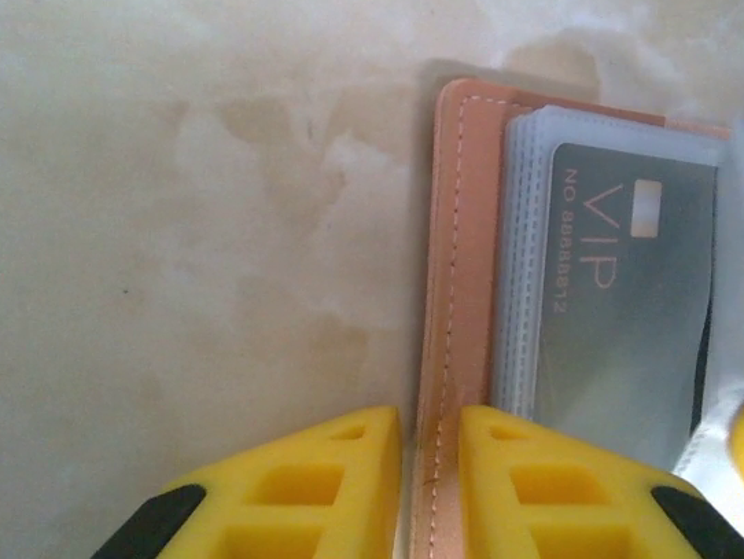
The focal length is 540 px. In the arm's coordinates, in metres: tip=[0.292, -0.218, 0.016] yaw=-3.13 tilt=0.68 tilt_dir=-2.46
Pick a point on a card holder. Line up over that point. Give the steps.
Card holder: at (455, 243)
Where the gripper would land: (427, 431)
Gap right in the image ≈ 0.005 m
Gap up in the image ≈ 0.032 m
Image right, in the arm's axes = (cos(yaw), sin(yaw)) = (cos(-3.13), sin(-3.13)) = (-1.000, -0.012)
Image up, in the arm's axes = (-sin(yaw), cos(yaw)) = (0.012, -1.000)
Move = gap right × image right + gap up × image up = 0.005 × (-1.000, -0.012) + 0.032 × (0.012, -1.000) = (-0.005, -0.032) m
Goal = tip + move = (0.292, -0.218) + (-0.005, -0.032) = (0.287, -0.250) m
Distance to move = √((-0.005)² + (-0.032)²) = 0.032 m
Already lined up (within 0.02 m)? 0.032 ≥ 0.02, so no
